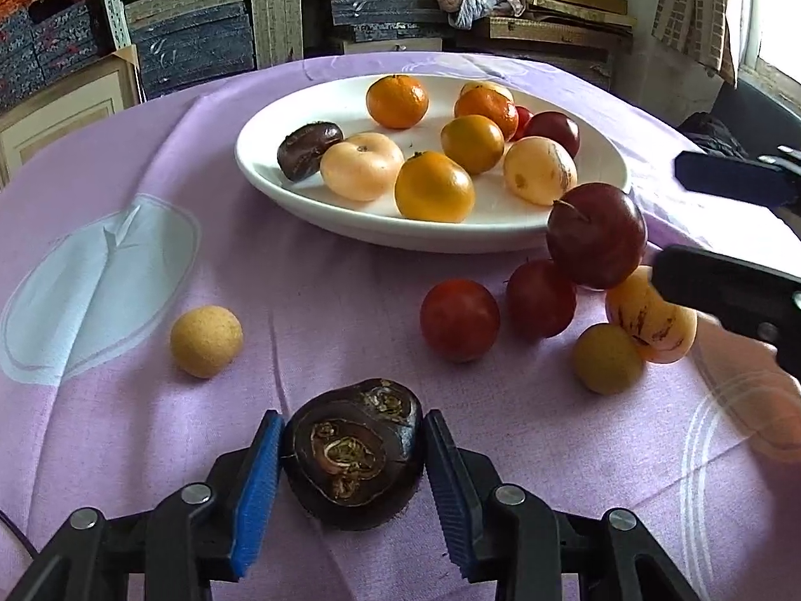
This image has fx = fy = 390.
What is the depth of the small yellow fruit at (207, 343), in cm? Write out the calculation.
True size ≈ 2.7 cm
Endpoints: (197, 308), (217, 375)
Apparent size = √((217 − 197)² + (375 − 308)²) = 70 px
Distance = focal length × true size / apparent size = 390 × 2.7 / 70 = 15.0 cm
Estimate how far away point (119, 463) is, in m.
0.125
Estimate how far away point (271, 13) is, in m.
0.953
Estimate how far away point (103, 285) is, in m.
0.194
